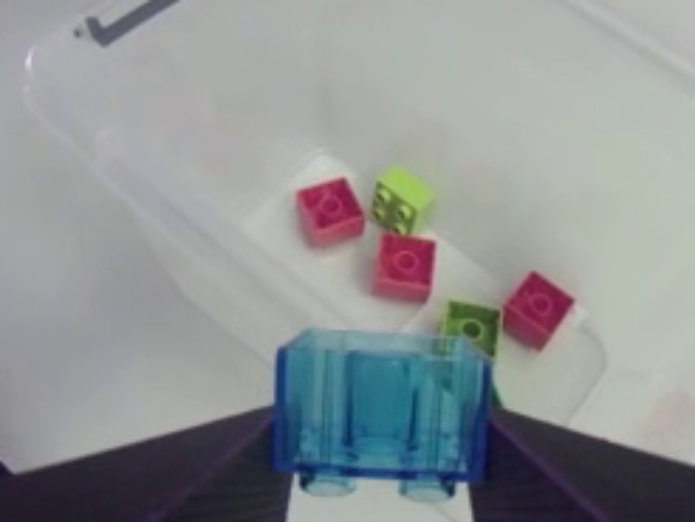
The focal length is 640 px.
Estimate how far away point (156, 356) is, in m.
0.338
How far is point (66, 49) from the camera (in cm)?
22.7
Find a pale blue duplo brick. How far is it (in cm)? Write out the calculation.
Pixel: (388, 410)
Edges: (272, 409), (487, 418)
Span in pixels = √((487 − 272)² + (418 − 409)²) = 215 px
True span ≈ 3.2 cm
Depth = focal length × true span ÷ span in pixels = 640 × 3.2 ÷ 215 = 9.5 cm
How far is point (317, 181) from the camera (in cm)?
41.1
